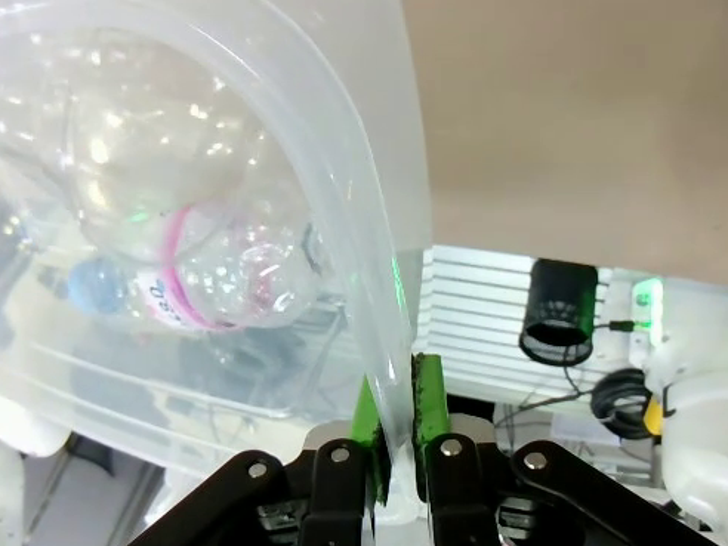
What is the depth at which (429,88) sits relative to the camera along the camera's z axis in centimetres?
31.7

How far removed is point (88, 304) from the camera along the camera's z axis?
10.28 inches

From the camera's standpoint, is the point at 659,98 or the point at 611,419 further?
the point at 611,419

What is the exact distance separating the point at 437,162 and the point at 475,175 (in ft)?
0.091

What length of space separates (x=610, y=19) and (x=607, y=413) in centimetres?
64.9

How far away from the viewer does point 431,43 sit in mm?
293

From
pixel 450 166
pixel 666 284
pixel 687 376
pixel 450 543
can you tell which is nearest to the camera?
pixel 450 543

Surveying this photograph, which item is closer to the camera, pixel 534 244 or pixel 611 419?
pixel 534 244

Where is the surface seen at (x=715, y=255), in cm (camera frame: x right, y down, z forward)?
(25.1, -1.2, 32.7)

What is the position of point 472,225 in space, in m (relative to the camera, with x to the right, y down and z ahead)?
(0.080, -0.035, 0.390)

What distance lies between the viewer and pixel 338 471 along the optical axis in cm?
10.3

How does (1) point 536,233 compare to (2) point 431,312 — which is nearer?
(1) point 536,233

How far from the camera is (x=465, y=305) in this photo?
68.8cm

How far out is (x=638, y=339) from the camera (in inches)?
21.95

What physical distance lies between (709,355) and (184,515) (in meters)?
0.472

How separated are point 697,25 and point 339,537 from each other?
28.9cm

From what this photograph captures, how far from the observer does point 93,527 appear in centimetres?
273.1

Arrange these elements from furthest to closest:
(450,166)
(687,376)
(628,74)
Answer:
(687,376)
(450,166)
(628,74)

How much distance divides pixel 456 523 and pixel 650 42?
0.270 metres

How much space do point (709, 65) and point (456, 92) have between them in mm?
153

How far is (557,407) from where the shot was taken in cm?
79.2

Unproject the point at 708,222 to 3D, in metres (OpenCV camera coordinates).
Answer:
(0.233, -0.034, 0.311)

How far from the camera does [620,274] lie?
548 millimetres
